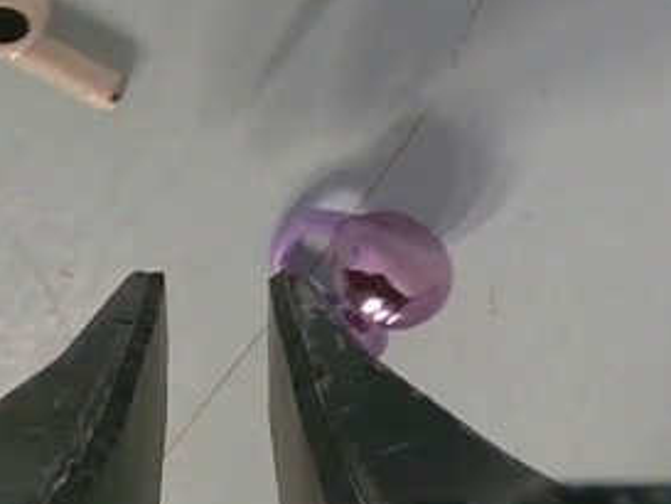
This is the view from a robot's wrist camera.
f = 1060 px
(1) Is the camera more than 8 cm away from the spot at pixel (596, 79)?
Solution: yes
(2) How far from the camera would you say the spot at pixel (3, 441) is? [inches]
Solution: about 3.3 in
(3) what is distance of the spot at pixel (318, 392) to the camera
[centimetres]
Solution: about 9.9 cm
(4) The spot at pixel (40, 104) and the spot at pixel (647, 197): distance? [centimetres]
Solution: about 9.2 cm
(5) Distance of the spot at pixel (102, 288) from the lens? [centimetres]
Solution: about 17.5 cm
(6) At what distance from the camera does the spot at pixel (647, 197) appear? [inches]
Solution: about 6.4 in
